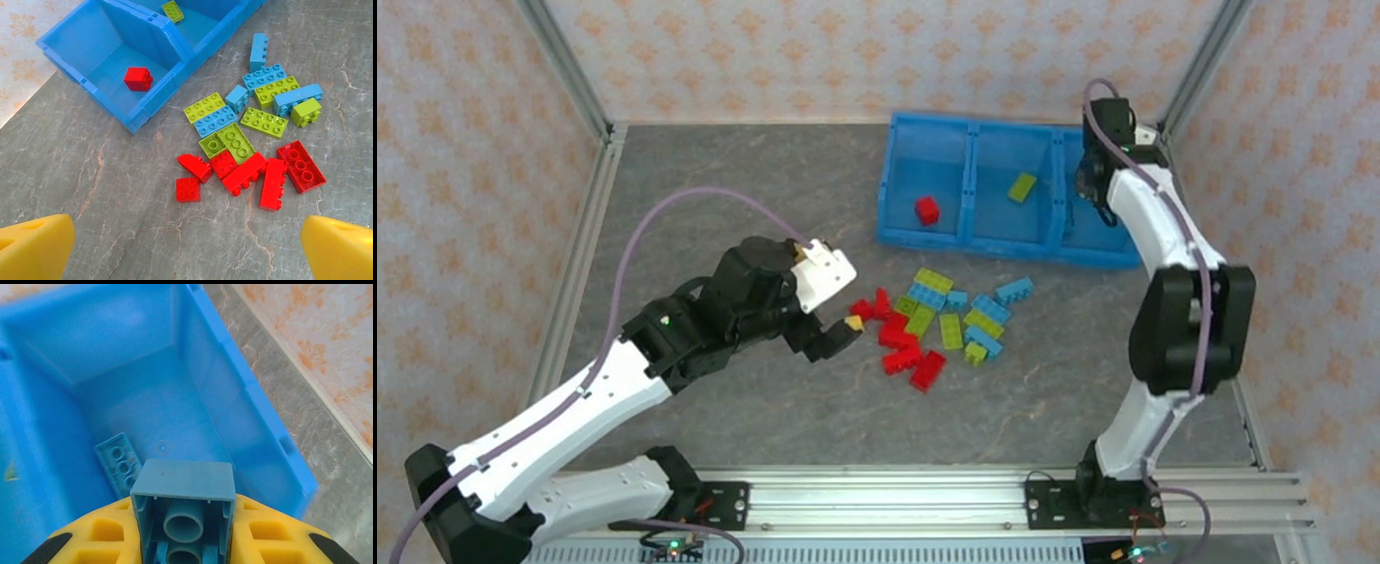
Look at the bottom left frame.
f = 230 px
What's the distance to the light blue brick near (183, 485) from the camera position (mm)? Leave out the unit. 69
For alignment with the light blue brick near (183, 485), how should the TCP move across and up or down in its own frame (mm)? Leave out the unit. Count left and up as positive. (+2, +25)
